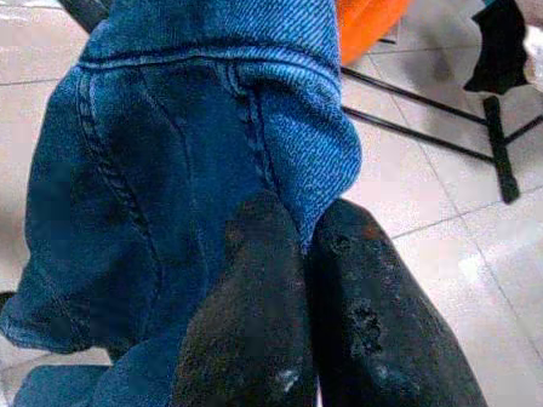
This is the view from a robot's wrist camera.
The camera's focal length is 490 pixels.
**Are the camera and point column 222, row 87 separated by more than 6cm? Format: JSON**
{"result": true}

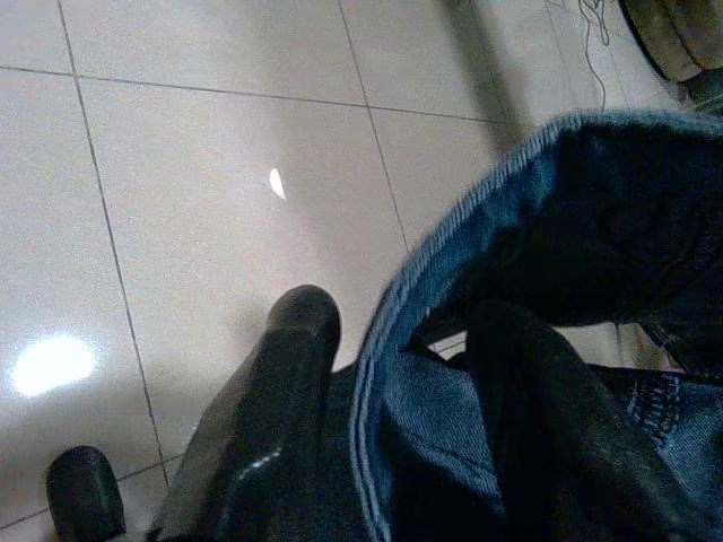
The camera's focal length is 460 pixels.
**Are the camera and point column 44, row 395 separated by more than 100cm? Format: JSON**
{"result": false}

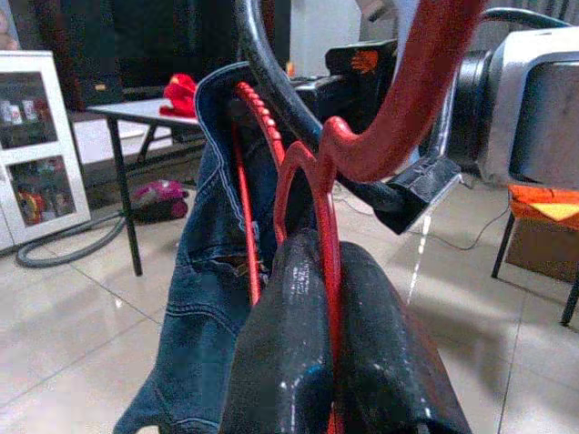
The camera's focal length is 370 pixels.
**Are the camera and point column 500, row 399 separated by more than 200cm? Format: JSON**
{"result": false}

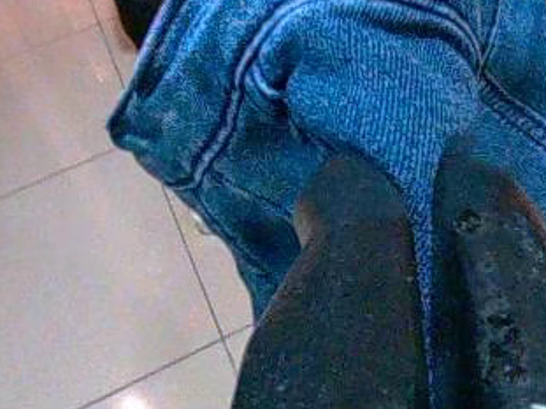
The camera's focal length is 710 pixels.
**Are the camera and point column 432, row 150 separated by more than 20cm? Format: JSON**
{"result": false}

